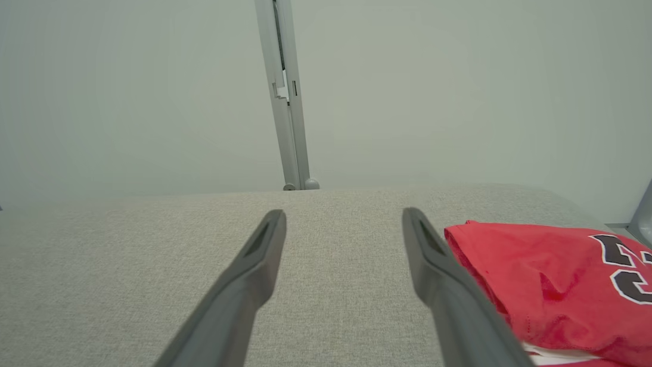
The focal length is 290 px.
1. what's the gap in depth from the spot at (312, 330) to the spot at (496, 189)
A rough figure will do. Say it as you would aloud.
Twenty-two centimetres
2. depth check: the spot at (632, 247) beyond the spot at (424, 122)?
Nope
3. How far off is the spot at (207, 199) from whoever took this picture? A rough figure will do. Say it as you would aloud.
Fifty centimetres
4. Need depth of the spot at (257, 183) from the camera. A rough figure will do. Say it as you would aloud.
Eighty-two centimetres
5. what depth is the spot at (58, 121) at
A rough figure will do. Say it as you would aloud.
Seventy-eight centimetres
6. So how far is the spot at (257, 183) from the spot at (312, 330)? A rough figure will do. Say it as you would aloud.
Sixty-two centimetres
